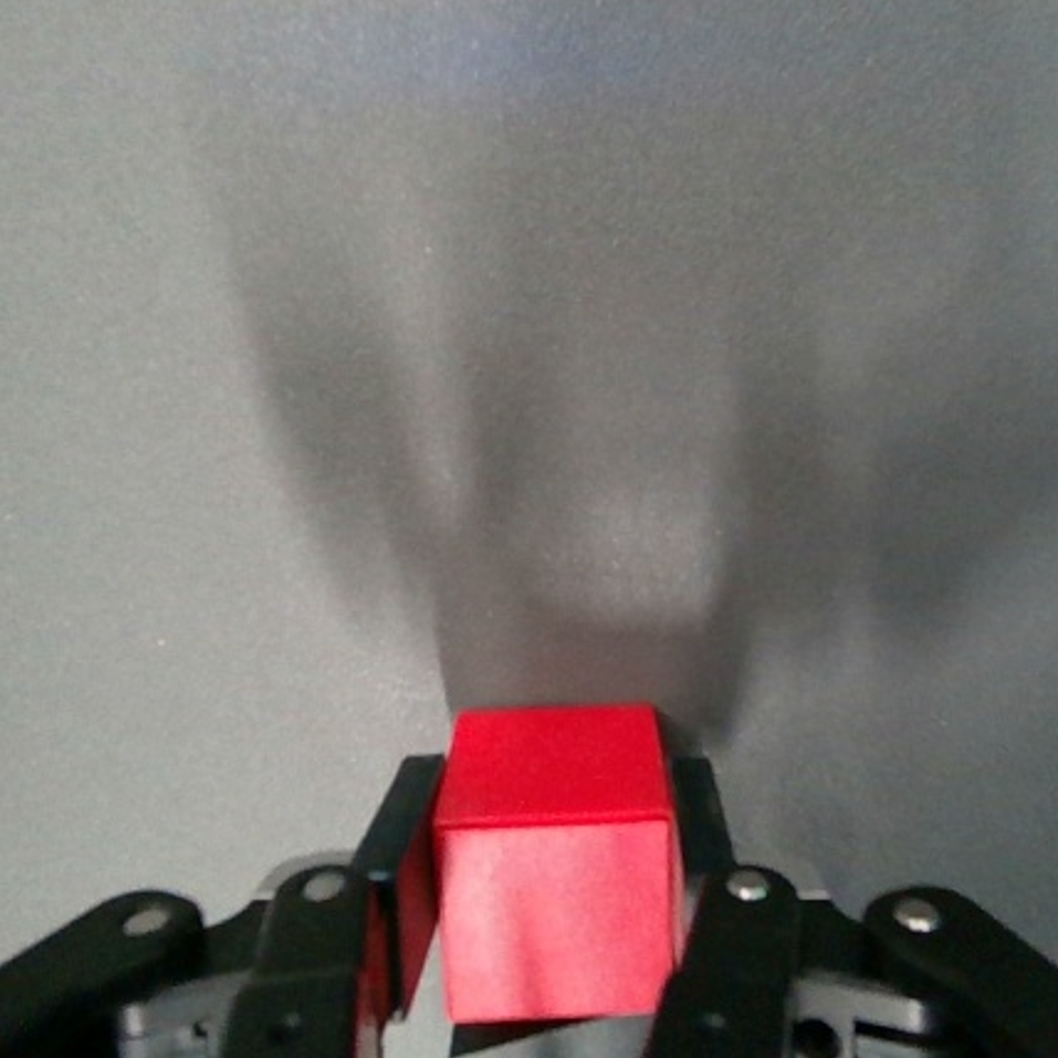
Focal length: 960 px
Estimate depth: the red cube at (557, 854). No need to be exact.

13 cm

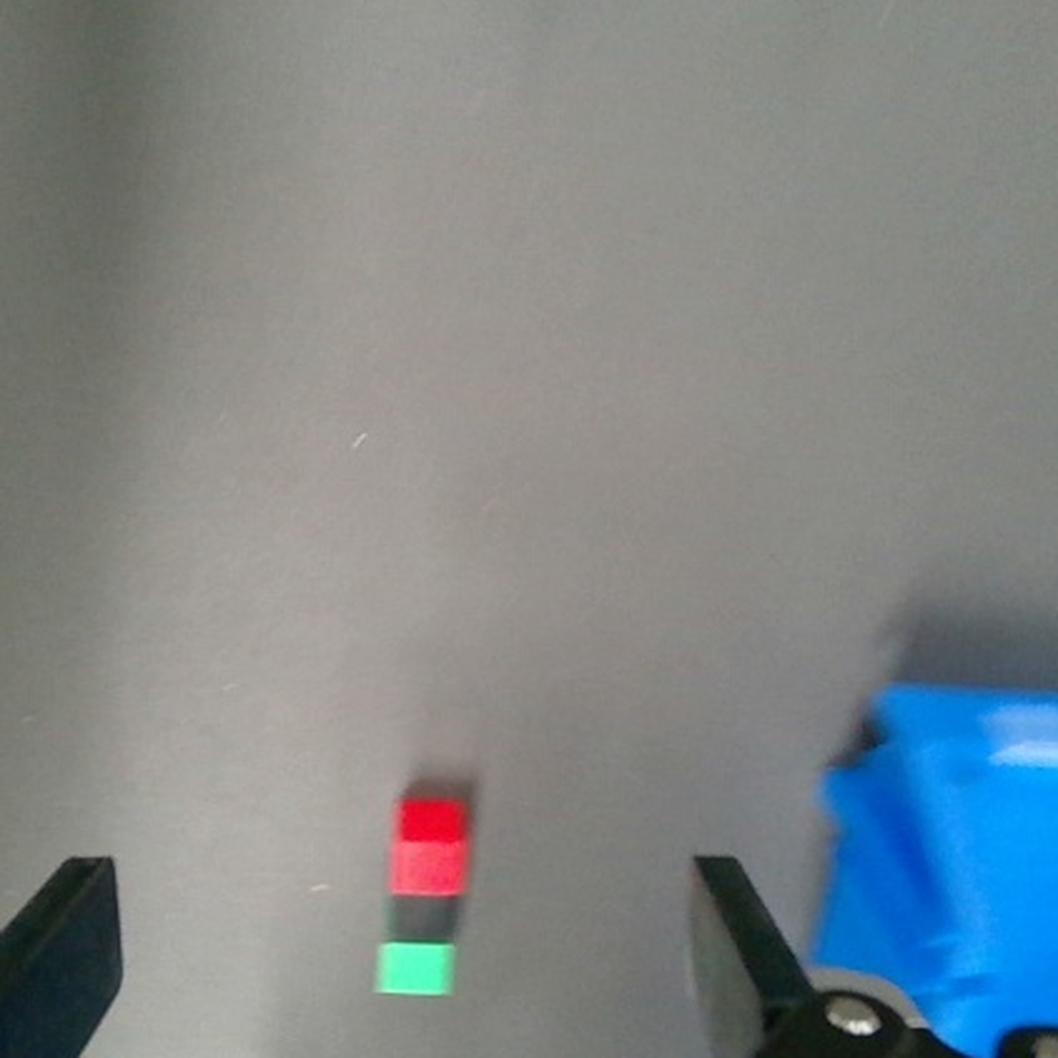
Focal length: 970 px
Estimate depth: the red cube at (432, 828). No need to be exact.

51 cm

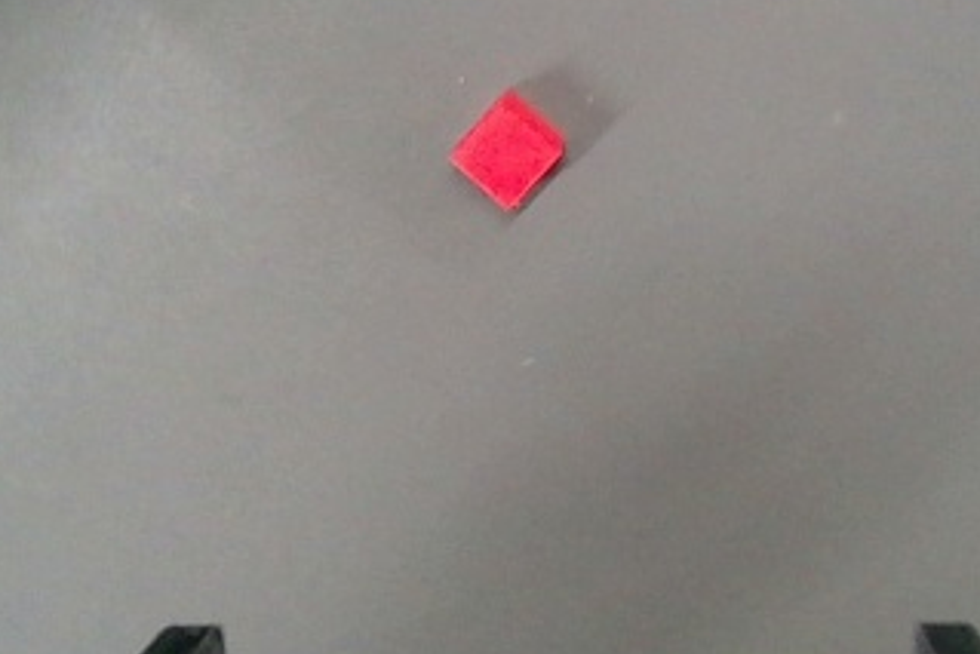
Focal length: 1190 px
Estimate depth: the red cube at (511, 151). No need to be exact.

54 cm

